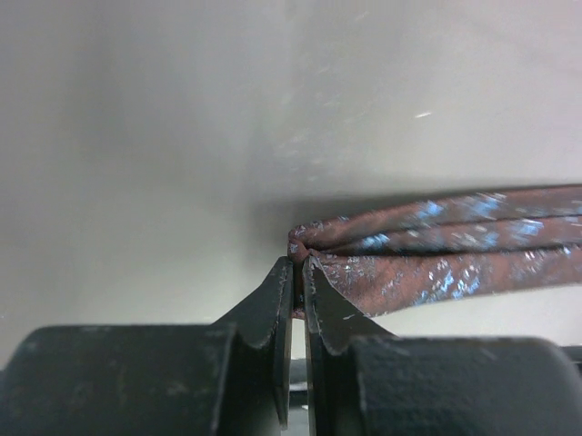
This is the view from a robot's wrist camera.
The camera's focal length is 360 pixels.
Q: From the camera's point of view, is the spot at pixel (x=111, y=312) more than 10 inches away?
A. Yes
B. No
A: B.
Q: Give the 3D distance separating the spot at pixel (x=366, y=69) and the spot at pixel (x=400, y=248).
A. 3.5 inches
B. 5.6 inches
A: A.
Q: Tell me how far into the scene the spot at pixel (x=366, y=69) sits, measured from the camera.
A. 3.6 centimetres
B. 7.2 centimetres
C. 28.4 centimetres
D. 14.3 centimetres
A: D.
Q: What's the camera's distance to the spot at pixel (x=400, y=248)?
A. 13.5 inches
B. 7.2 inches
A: B.
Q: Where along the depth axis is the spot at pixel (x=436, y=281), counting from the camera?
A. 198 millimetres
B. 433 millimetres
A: A.
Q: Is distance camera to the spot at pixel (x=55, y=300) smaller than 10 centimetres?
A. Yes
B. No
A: B.
